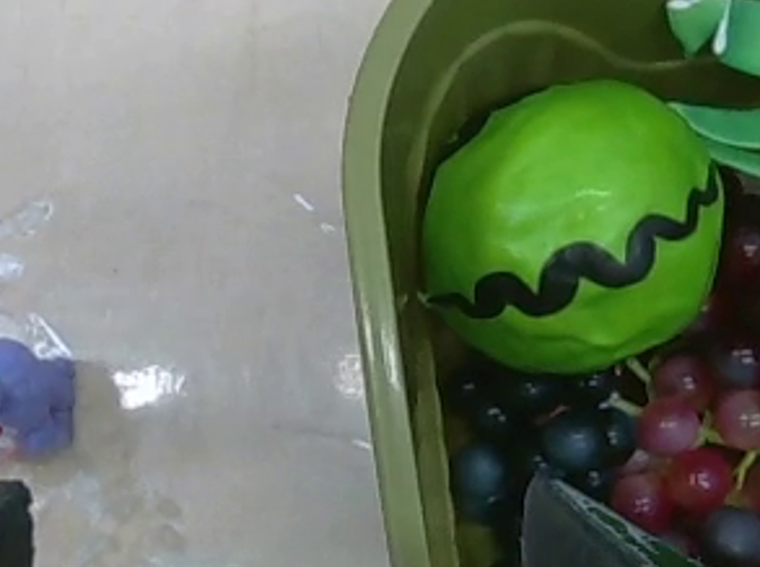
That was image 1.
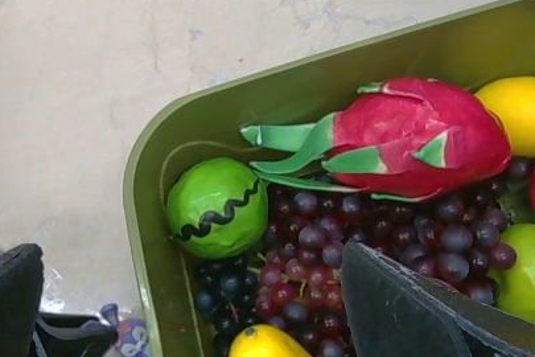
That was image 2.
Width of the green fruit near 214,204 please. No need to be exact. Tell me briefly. From the image, the width of the green fruit near 214,204 is estimated at 0.08 m.
